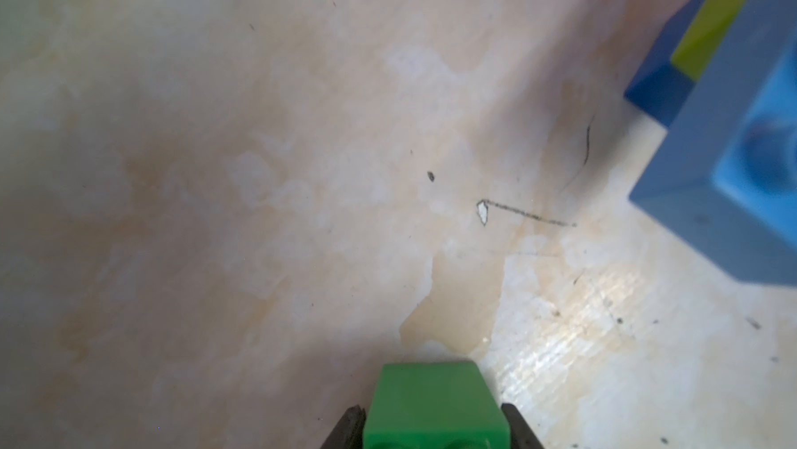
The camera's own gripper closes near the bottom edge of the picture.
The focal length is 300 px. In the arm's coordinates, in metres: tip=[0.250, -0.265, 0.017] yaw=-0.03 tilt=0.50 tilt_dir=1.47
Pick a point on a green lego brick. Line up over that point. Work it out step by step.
Green lego brick: at (436, 430)
Spot straight below the gripper: (426, 424)
Gap right in the image ≈ 0.001 m
Gap up in the image ≈ 0.014 m, after correcting for the viewing angle (in raw pixels, the point is below the landing spot)
Image right, in the arm's axes = (cos(yaw), sin(yaw)) = (cos(-0.03), sin(-0.03)) = (1.000, -0.030)
Image up, in the arm's axes = (-sin(yaw), cos(yaw)) = (0.030, 1.000)
Move = gap right × image right + gap up × image up = 0.001 × (1.000, -0.030) + 0.014 × (0.030, 1.000) = (0.001, 0.014) m
Goal = tip + move = (0.250, -0.265) + (0.001, 0.014) = (0.251, -0.251) m
Length of the move = √(0.001² + 0.014²) = 0.014 m
Already lined up (within 0.02 m)? 0.014 < 0.02, so yes
